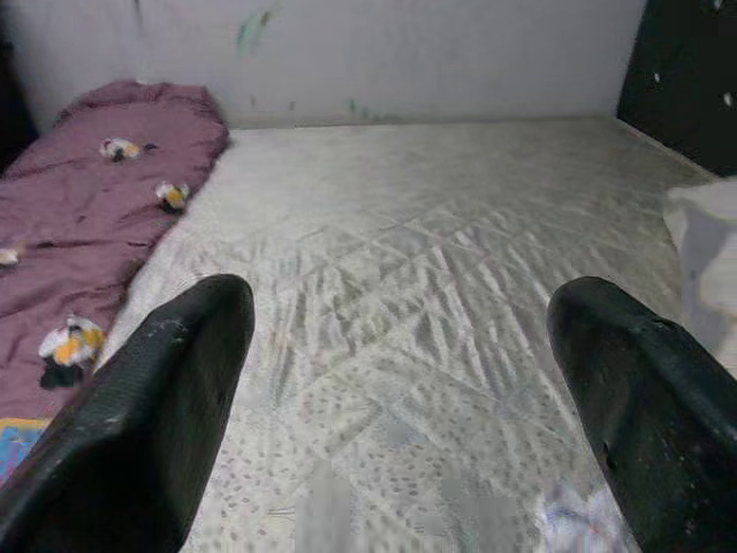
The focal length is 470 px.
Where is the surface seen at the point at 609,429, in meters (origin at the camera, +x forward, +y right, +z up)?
(0.078, 0.040, -0.026)

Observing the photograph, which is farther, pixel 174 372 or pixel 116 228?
pixel 116 228

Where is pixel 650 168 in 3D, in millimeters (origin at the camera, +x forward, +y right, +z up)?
(1098, 655, 254)

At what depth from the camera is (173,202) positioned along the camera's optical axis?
922mm

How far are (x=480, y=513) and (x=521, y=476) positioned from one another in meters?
0.06

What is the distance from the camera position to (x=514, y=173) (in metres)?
1.08

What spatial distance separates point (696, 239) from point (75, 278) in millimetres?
928

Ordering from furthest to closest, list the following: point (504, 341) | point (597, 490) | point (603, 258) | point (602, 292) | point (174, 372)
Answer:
point (603, 258), point (504, 341), point (597, 490), point (602, 292), point (174, 372)

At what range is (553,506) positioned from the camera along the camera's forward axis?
41.8cm

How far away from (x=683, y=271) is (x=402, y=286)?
16.97 inches

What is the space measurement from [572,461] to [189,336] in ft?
1.66

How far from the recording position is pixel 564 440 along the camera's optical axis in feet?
1.64

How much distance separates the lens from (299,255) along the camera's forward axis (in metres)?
0.80

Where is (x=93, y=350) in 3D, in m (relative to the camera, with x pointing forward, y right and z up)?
(0.608, -0.361, -0.096)

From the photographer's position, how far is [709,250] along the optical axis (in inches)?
25.38

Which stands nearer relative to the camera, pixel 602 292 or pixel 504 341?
pixel 602 292

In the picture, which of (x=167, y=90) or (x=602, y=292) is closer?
(x=602, y=292)

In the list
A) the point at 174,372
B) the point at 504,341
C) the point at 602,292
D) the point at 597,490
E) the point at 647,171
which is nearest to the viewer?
the point at 174,372

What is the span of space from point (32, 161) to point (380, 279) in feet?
2.82

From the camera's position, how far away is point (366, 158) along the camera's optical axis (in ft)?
3.80

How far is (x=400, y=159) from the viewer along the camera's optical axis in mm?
1151

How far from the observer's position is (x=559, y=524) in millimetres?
404

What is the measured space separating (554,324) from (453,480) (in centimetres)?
41.7
